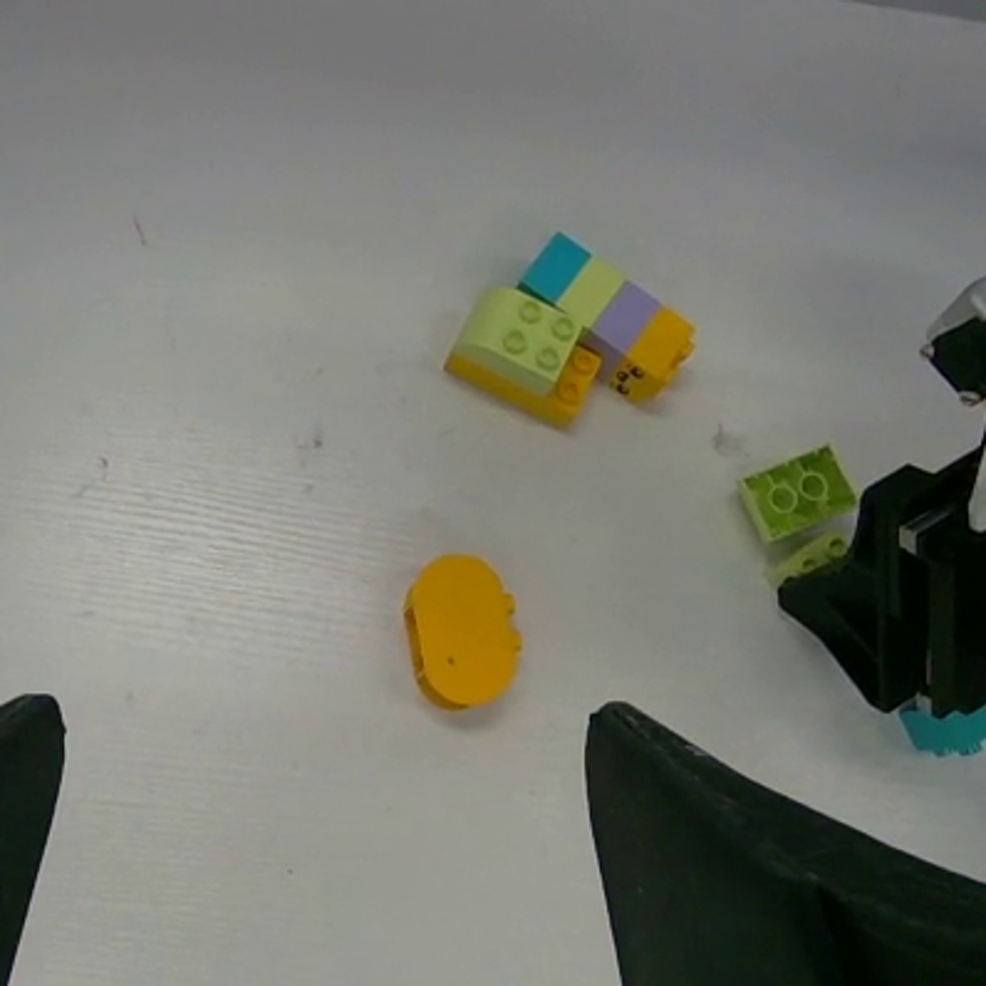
Width of the lime green brick located at (798, 494) please. Answer in cm. Format: JSON Answer: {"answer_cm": 3.0}
How far apart are the lime green brick located at (798, 494) and the lime-green rectangular brick located at (811, 556) in real space, point to point? Answer in cm. Format: JSON Answer: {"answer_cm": 2.8}
